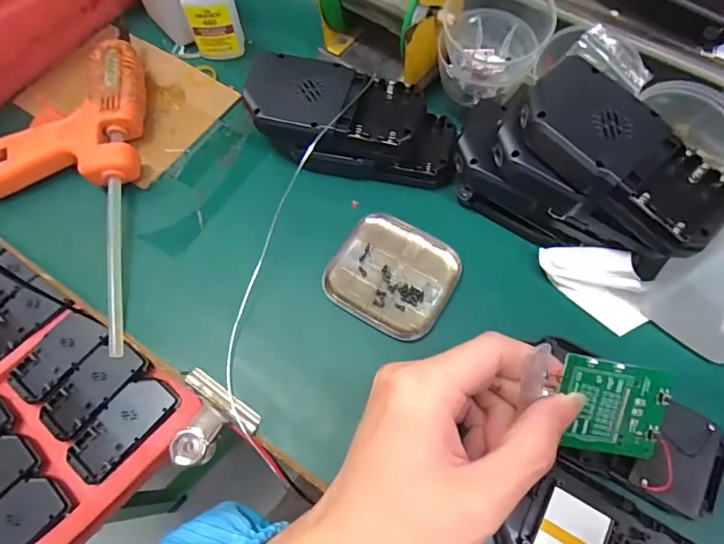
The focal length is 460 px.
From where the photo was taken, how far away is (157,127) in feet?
1.102

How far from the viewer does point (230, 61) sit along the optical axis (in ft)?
1.184

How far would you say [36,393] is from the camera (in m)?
0.512

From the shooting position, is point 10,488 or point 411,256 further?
point 10,488

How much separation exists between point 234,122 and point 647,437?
32.0cm

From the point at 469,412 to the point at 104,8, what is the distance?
41.6 centimetres

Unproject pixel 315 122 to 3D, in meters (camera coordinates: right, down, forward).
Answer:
(-0.028, -0.091, 0.282)

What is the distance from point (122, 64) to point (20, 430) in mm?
420

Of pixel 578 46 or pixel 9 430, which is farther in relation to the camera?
pixel 9 430

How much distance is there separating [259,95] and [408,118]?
97mm

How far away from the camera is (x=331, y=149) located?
0.938 feet

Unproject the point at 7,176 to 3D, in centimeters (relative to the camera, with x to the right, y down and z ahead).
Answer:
(-23.9, -6.4, 31.0)

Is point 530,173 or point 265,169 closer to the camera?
point 530,173

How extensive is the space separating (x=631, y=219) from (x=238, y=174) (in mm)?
243

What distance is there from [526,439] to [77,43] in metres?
0.437

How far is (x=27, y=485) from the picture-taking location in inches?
18.46

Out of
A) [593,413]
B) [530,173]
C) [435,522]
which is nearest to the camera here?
[435,522]

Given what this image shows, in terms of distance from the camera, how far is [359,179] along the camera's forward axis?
0.998 ft

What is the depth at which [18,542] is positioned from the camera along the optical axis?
1.483 feet

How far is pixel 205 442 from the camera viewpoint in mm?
255

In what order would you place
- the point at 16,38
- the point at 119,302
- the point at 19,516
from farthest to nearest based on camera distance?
the point at 19,516 > the point at 16,38 > the point at 119,302

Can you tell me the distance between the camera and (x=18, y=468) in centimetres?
47.7

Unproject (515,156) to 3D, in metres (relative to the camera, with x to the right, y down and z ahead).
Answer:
(0.085, -0.063, 0.253)
